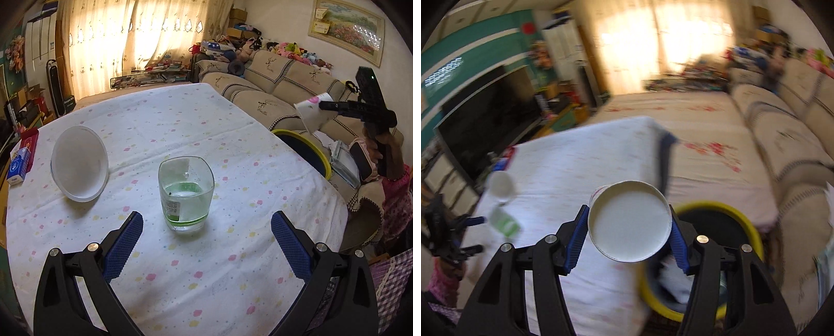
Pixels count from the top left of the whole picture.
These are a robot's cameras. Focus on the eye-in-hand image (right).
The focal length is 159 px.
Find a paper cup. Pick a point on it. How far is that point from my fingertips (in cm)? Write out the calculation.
Where the fingertips would meet: at (627, 213), depth: about 12.9 cm
Paper cup: at (629, 225), depth: about 9.1 cm
Forward = object depth - fingertip depth = 9.1 - 12.9 = -3.8 cm
Right of the fingertips: about 0.1 cm
Down from the fingertips: about -0.3 cm
Distance = sqrt(forward^2 + right^2 + down^2) = sqrt((-3.8)^2 + 0.1^2 + (-0.3)^2) = 3.8 cm
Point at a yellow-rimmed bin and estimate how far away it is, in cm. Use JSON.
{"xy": [743, 225], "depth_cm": 22.2}
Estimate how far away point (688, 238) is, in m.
0.074
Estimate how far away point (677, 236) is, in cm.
8.1
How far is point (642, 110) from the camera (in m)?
1.794
